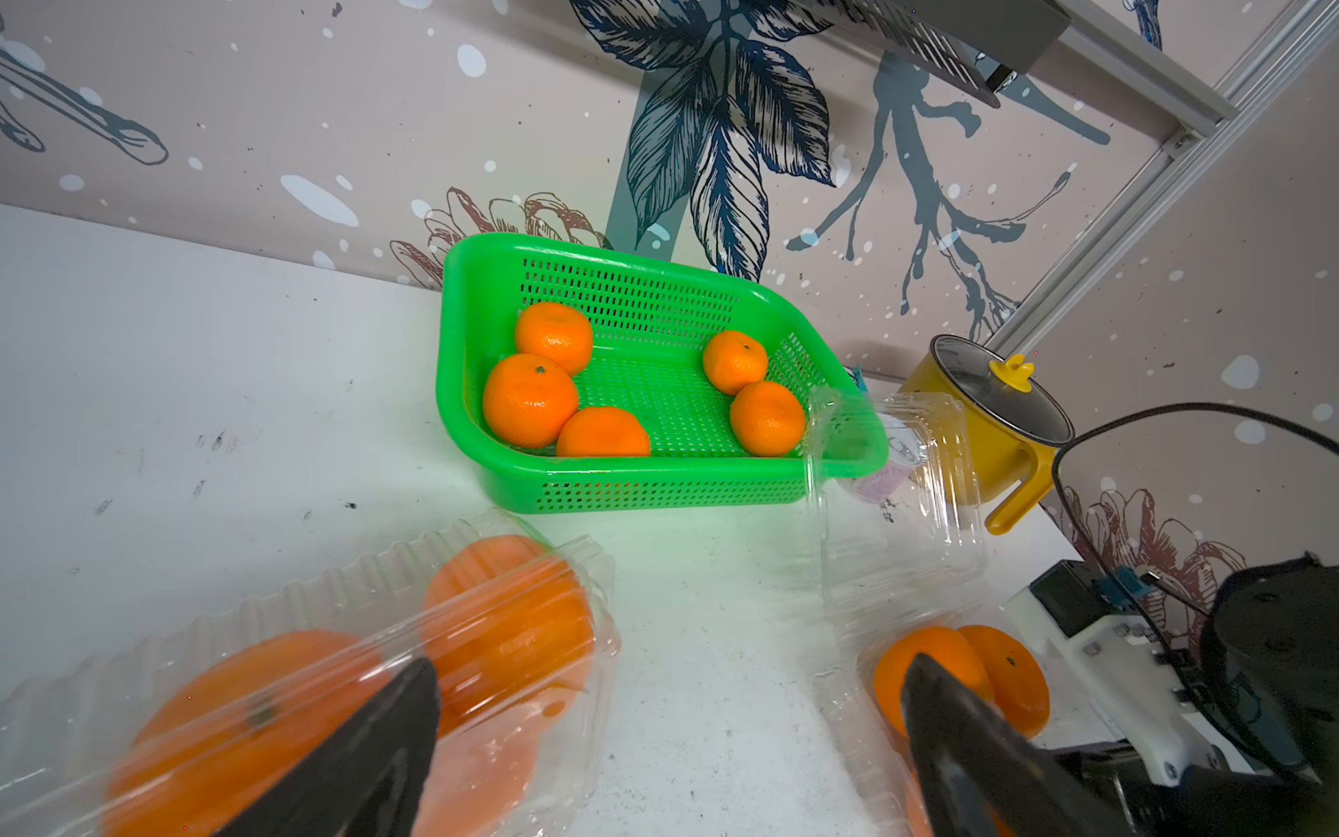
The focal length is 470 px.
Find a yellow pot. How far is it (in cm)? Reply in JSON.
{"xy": [1020, 428], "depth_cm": 47.4}
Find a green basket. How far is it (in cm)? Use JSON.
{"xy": [657, 306], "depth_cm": 52.2}
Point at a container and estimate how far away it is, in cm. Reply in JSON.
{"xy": [518, 730], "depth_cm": 17.1}
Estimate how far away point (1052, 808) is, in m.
0.060
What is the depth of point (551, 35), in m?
0.420
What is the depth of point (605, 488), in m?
0.341
